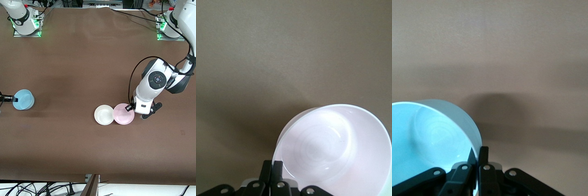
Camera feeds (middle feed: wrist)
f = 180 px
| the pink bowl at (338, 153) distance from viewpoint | 0.21m. |
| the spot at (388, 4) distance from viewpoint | 0.25m. |
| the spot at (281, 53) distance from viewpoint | 0.23m. |
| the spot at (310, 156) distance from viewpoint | 0.21m. |
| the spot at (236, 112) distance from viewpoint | 0.24m. |
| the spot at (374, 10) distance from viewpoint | 0.25m. |
